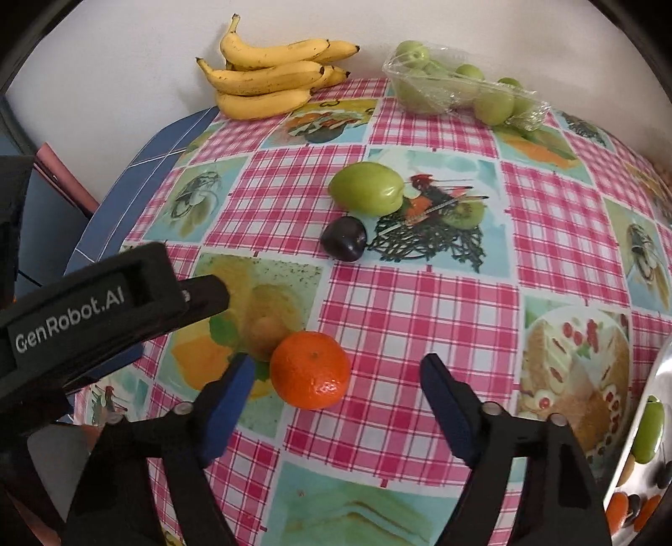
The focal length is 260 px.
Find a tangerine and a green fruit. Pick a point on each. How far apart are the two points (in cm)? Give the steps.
Tangerine: pixel (309, 364), depth ~ 11.3 cm
Green fruit: pixel (367, 188), depth ~ 15.2 cm
Offset in the image plane ~ 10.2 cm
Depth offset = 15.2 - 11.3 = 3.9 cm
Distance = sqrt(offset in the image plane**2 + depth offset**2) = sqrt(10.2**2 + 3.9**2) = 10.9 cm
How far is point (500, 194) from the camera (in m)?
0.162
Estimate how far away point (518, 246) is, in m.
0.144
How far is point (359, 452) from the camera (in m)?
0.118
